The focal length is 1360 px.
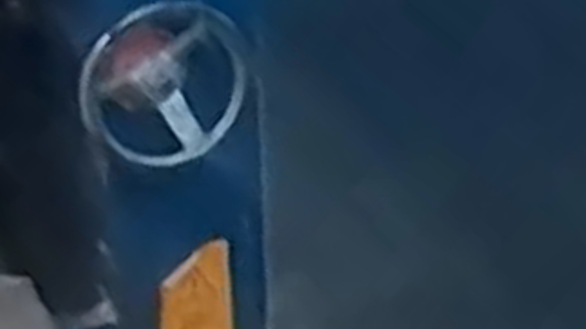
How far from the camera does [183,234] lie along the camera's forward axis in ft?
4.346

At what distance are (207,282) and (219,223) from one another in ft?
0.240

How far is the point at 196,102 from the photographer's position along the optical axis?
124.9 cm

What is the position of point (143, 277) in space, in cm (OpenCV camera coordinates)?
(-14.6, 11.1, 133.3)

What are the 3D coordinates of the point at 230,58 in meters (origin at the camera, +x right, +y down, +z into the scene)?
(-0.058, -0.098, 1.261)

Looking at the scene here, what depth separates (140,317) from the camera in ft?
4.443

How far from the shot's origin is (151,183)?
4.164ft

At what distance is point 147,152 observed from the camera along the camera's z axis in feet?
4.100

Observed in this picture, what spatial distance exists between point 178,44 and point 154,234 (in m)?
0.198

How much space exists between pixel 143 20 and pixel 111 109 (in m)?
0.087

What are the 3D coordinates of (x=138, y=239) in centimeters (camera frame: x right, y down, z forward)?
(-14.8, 7.2, 130.5)

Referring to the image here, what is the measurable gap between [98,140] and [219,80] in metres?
0.125

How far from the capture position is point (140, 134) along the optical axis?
4.058ft

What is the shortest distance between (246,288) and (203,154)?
181 mm

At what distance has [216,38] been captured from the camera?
4.079 feet

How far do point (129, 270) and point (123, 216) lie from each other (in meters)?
0.063

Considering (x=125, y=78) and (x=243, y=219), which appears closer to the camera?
(x=125, y=78)

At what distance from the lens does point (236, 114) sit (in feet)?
4.173

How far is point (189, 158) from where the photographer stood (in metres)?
1.267
